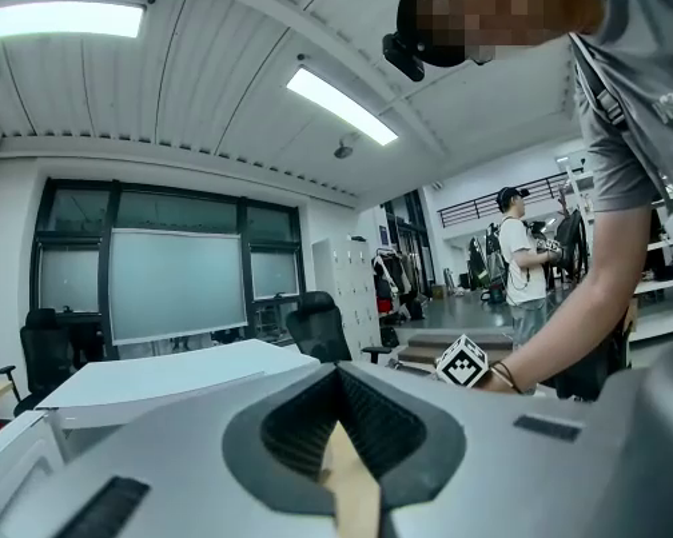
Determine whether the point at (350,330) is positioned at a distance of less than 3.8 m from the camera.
Yes
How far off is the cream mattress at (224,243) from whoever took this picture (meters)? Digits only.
No cream mattress in view
